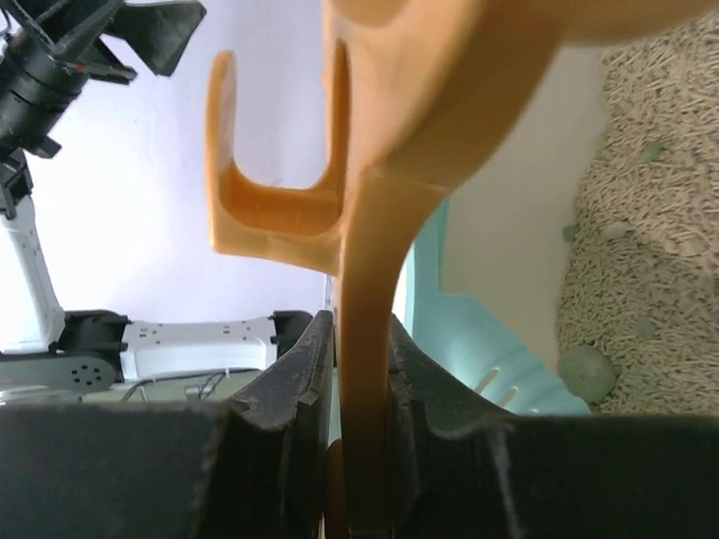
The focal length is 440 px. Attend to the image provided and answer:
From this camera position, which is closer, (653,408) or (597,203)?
(653,408)

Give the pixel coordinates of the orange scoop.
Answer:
[375,224]

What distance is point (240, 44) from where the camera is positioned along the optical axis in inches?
28.35

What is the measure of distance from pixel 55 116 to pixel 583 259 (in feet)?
1.505

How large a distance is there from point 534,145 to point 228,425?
238 millimetres

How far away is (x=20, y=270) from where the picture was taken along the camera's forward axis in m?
0.454

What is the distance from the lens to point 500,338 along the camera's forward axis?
202 millimetres

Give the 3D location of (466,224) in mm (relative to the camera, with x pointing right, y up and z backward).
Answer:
(56, 25, -239)

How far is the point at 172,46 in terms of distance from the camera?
1.356ft

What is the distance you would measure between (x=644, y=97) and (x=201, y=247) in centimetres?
79.1

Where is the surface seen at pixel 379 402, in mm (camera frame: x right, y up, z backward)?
(3, -26, -86)

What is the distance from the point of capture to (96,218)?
0.782 metres

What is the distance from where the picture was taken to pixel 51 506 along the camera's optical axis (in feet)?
0.098

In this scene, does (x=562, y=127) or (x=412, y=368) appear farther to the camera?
(x=562, y=127)

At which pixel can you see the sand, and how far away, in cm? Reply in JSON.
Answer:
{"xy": [652, 168], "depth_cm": 20.8}

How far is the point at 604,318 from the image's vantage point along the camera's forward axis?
226mm

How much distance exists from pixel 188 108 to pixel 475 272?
672 mm

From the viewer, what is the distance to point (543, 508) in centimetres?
3.0

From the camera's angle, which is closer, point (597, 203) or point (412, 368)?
point (412, 368)
